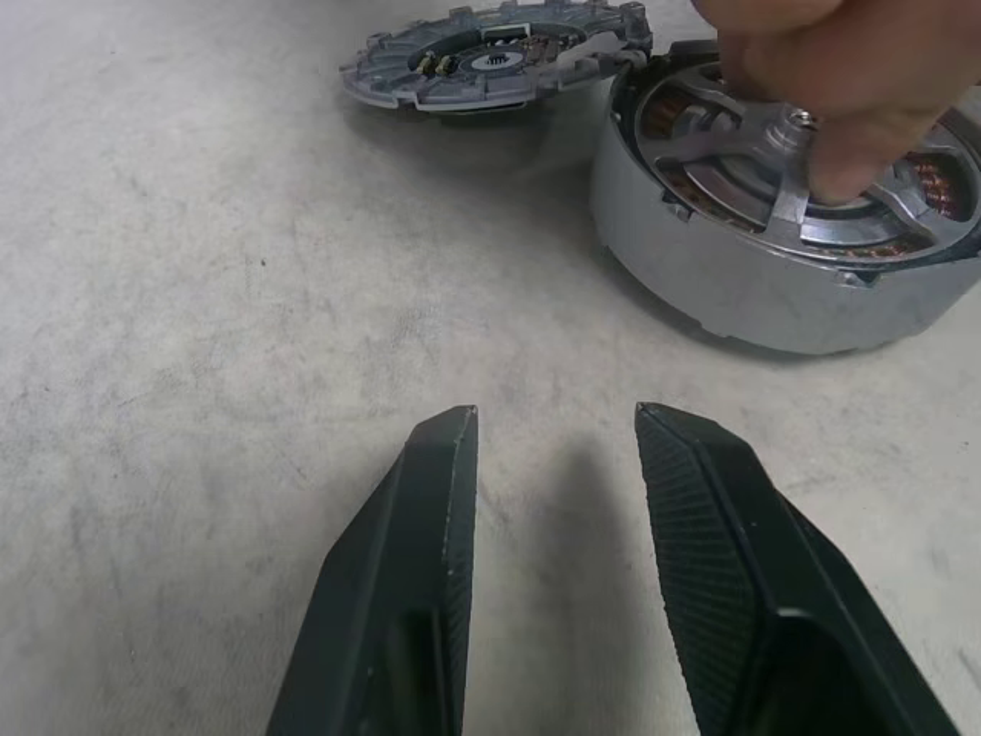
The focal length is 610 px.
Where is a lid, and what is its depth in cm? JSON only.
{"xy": [512, 54], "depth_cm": 17.3}
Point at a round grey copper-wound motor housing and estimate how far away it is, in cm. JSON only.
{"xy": [707, 210], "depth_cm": 12.0}
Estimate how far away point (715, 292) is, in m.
0.120
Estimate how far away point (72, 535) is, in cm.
9.7
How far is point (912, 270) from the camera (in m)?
0.108
